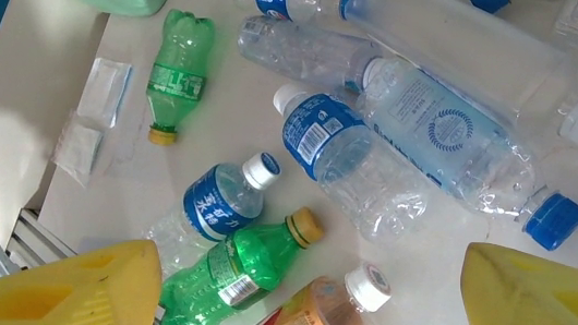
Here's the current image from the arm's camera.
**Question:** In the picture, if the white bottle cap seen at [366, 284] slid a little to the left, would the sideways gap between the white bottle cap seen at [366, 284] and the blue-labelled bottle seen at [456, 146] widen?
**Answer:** Yes.

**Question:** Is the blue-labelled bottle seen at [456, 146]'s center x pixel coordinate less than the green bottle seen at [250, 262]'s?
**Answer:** No.

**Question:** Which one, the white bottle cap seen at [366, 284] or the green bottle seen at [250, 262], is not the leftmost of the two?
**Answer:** The white bottle cap.

